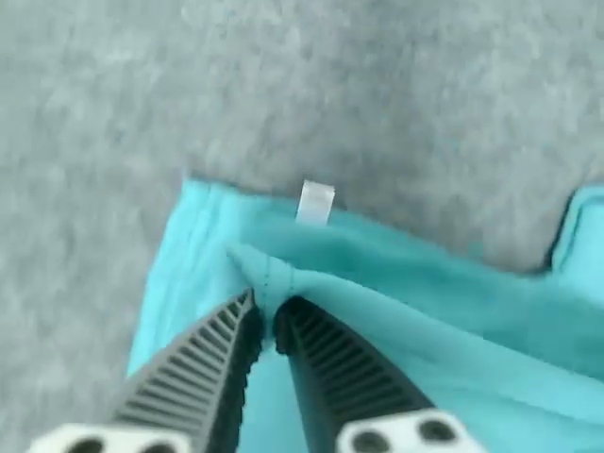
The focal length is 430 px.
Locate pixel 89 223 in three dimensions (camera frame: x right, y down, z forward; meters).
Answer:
(-0.089, 0.000, 0.188)

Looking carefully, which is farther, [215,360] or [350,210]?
[350,210]

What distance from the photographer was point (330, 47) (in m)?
0.188

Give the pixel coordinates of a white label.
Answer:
[316, 202]

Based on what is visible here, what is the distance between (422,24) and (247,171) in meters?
0.101

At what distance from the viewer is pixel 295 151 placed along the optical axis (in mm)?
192

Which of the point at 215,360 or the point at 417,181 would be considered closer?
the point at 215,360

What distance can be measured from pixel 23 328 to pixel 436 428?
18.5 centimetres

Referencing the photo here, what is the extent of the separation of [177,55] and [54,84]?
53 millimetres

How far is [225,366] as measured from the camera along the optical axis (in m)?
0.095

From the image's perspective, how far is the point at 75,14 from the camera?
0.179m

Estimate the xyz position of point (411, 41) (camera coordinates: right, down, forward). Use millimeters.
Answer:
(52, -81, 191)

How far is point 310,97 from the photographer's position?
0.190 m

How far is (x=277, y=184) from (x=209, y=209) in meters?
0.032

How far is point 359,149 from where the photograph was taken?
0.194 meters

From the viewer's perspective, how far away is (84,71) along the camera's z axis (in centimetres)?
18.1

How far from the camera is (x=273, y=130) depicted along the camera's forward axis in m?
0.190

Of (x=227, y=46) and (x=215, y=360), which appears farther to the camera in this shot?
(x=227, y=46)
